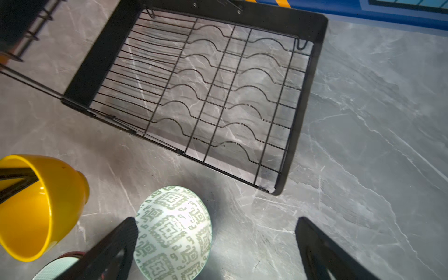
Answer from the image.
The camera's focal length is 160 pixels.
### How far does the hand need to go straight ahead to be even with the grey-green geometric bowl at pixel (173,247), in mm?
89

### How far must the end effector travel sideways and vertically to aim directly at the grey-green geometric bowl at pixel (173,247), in mm? Use signs: + is left and down.
[70, 176]

### Along the approach axis only, how far from the fingertips to the yellow bowl at pixel (41,213), in mm?
84

### Relative to the gripper, is the yellow bowl at pixel (41,213) on the left?
yes

